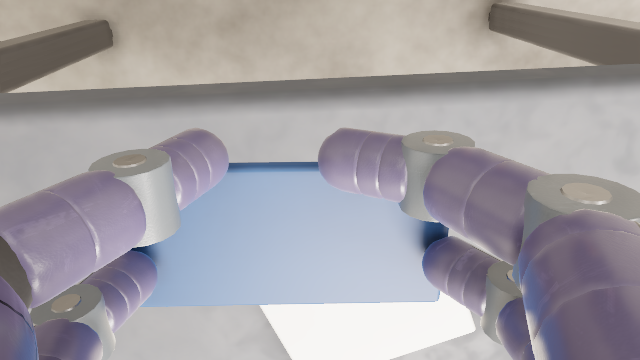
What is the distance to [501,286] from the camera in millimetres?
133

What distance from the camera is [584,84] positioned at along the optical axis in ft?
0.910

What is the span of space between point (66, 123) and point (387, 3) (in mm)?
869

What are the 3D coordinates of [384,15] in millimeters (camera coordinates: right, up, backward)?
(144, 368, -1011)

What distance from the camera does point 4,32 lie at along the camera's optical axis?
3.243 feet

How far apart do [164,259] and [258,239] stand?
0.036 meters

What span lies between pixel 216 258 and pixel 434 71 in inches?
39.23

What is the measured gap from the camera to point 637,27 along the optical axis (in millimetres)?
594

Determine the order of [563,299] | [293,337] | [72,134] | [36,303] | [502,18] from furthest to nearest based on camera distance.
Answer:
[502,18], [293,337], [72,134], [36,303], [563,299]

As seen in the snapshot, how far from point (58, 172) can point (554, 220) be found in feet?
0.939

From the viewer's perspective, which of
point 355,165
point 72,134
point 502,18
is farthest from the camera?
point 502,18

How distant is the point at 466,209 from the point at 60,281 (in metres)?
0.087

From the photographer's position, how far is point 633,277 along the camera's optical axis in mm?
62

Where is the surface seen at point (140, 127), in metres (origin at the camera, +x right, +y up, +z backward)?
(-0.108, 0.031, -0.271)

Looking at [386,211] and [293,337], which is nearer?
[386,211]

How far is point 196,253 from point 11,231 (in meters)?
0.084

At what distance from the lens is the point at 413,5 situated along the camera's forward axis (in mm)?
1005

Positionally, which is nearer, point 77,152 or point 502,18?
point 77,152

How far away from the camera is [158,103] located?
0.887ft

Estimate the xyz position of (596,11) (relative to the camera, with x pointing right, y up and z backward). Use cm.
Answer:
(63.0, 38.4, -103.0)

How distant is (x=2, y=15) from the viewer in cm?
97.4

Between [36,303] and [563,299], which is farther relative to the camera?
[36,303]

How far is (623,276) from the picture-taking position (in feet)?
0.202
